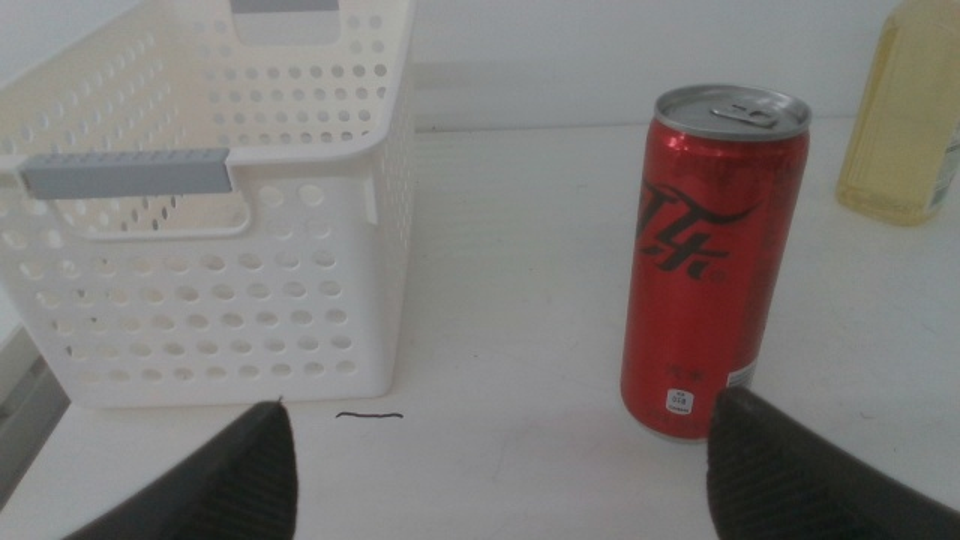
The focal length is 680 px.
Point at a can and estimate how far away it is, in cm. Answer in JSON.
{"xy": [714, 278], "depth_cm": 24.8}
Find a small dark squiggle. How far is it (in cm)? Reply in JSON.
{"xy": [369, 416], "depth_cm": 32.3}
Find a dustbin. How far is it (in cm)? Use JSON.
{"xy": [210, 285], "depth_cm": 27.3}
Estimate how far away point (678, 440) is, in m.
0.305
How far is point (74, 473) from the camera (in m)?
0.299
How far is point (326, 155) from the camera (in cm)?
23.3
